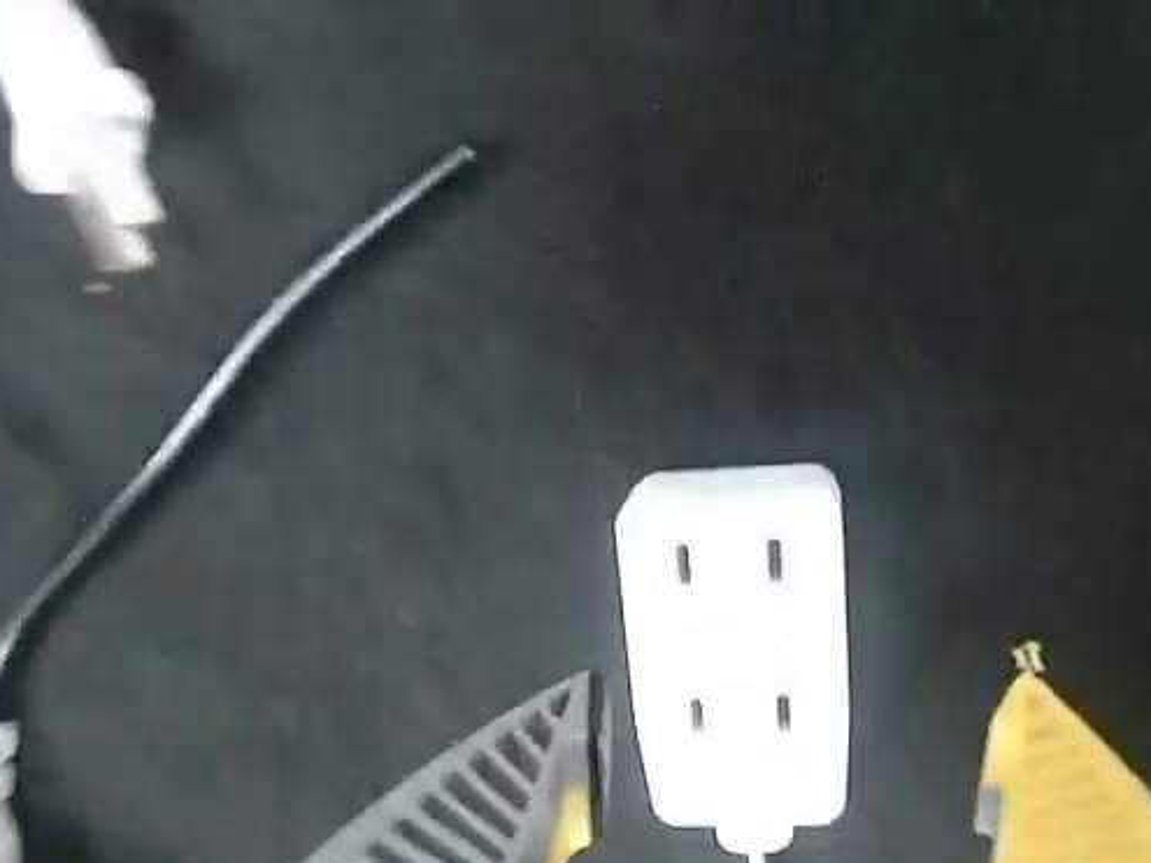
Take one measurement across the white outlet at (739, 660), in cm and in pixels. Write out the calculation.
Real span ≈ 2.9 cm
Edges: (629, 667), (848, 654)
Span in the image = √((848 - 629)² + (667 - 654)²) = 219 px
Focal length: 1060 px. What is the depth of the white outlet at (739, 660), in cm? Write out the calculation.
Depth = focal length · real span / span in the image = 1060 · 2.9 / 219 = 14.0 cm
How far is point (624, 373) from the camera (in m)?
0.161
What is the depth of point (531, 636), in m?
0.172
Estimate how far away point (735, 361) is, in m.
0.159
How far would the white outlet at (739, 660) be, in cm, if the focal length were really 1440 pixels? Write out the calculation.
Depth = focal length · real span / span in the image = 1440 · 2.9 / 219 = 19.1 cm
